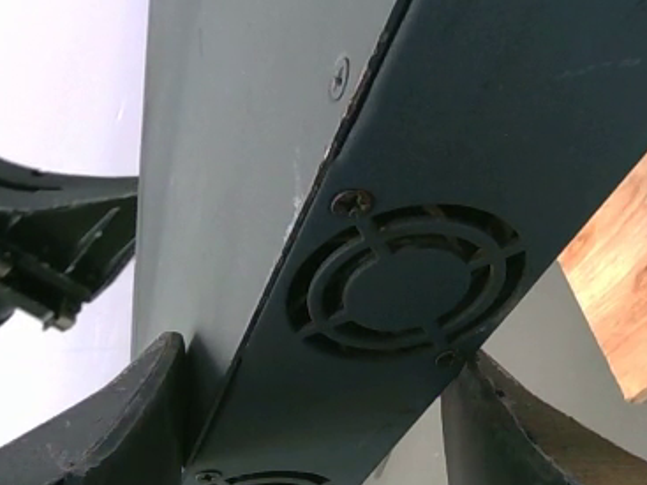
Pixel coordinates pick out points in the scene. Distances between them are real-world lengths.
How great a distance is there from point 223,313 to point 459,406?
4.6cm

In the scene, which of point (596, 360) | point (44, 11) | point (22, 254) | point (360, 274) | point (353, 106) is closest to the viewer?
point (353, 106)

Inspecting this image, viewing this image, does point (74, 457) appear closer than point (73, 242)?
Yes

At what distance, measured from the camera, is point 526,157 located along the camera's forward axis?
88 mm

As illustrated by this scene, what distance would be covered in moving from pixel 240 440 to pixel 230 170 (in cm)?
5.3

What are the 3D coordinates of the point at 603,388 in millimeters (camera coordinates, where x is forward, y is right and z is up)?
(434, 179, -93)

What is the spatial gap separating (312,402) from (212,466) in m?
0.030

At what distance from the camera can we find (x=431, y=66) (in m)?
0.076

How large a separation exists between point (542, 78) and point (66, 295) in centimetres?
36.1

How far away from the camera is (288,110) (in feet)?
0.338

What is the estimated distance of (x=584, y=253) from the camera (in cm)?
45.5

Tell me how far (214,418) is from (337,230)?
0.053 meters

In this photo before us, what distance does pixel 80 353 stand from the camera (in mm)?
934

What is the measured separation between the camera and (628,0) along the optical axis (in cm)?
7.2

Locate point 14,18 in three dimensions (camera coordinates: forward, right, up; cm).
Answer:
(88.6, -39.2, 28.5)

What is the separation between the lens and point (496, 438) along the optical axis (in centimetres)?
9.8

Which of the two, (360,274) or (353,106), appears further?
(360,274)

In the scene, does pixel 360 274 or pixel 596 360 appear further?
pixel 596 360

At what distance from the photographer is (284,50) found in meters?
0.110

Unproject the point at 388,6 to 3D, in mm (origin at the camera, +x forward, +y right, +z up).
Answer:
(72, 7, 25)

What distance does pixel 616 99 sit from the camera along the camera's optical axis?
0.270ft

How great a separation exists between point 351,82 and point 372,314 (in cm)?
4.2

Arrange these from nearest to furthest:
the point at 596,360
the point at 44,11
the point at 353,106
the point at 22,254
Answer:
the point at 353,106 < the point at 22,254 < the point at 596,360 < the point at 44,11
